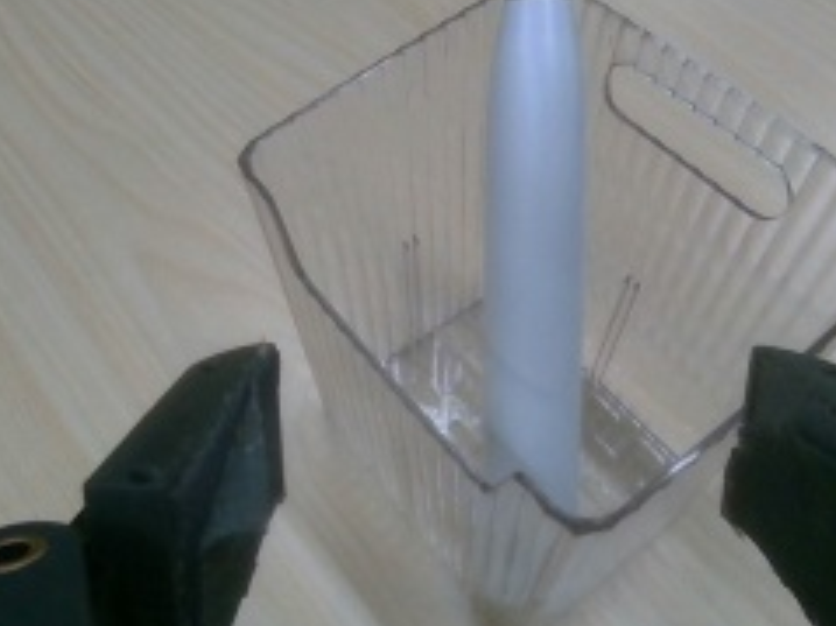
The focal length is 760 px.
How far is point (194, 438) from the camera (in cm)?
7.5
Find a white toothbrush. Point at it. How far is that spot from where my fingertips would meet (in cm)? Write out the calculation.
Where the fingertips would meet: at (499, 400), depth ≈ 11.2 cm
White toothbrush: at (533, 253), depth ≈ 17.3 cm
Forward = object depth - fingertip depth = 17.3 - 11.2 = 6.1 cm
Right of the fingertips ≈ 1.3 cm
Down from the fingertips ≈ -2.9 cm
Total distance = √(forward² + right² + down²) = √(6.1² + 1.3² + (-2.9)²) = 6.9 cm
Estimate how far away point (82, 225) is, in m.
0.284
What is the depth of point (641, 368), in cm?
23.5
